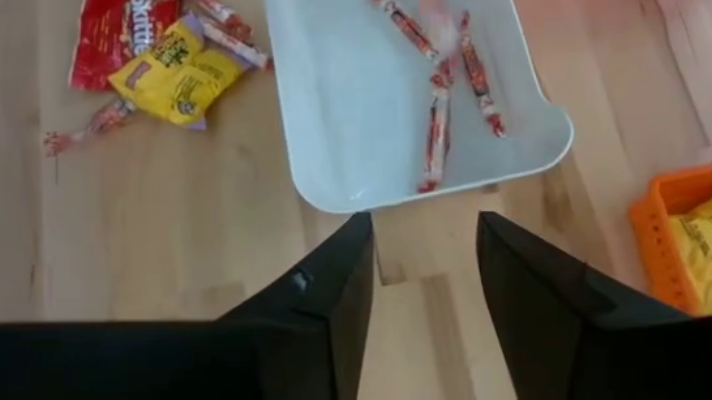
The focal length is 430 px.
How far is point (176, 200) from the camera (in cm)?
28.7
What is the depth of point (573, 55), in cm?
29.6
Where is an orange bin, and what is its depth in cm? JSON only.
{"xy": [682, 189], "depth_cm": 23.5}
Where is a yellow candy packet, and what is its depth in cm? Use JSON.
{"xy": [176, 78], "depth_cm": 27.6}
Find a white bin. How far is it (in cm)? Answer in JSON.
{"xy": [352, 72], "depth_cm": 29.6}
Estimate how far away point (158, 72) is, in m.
0.280
